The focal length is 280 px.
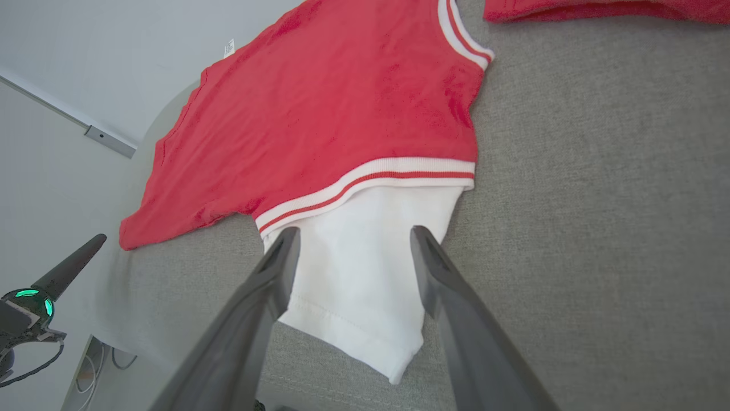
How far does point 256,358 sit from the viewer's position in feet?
0.230

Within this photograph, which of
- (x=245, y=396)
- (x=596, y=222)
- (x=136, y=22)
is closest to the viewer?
(x=245, y=396)

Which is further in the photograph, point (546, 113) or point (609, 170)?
point (546, 113)

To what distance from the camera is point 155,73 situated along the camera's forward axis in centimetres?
75.4

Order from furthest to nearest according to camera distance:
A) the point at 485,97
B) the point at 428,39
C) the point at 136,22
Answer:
the point at 136,22, the point at 428,39, the point at 485,97

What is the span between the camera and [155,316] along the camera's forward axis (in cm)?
26.0

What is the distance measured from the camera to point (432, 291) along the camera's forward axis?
82 millimetres

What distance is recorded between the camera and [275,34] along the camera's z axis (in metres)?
0.352

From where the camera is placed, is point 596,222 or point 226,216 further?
point 226,216

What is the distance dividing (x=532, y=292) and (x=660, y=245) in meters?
0.049

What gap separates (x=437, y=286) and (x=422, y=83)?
14.6 cm

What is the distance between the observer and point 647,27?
12.9cm

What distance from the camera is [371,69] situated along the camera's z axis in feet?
0.691

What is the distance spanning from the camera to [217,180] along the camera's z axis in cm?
26.8

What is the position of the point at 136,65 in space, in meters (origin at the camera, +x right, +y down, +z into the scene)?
(-0.618, -0.374, 0.734)

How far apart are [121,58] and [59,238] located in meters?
0.635

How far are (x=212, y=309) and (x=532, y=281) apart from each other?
0.224 meters

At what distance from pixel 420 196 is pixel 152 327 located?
0.922ft

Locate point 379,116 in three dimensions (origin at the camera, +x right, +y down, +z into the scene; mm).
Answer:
(11, -58, 187)

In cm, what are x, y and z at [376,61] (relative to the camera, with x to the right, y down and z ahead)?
(1.0, -10.8, 21.2)

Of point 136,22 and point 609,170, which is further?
point 136,22

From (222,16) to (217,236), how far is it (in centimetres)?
58.9

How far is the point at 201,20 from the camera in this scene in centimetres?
60.8
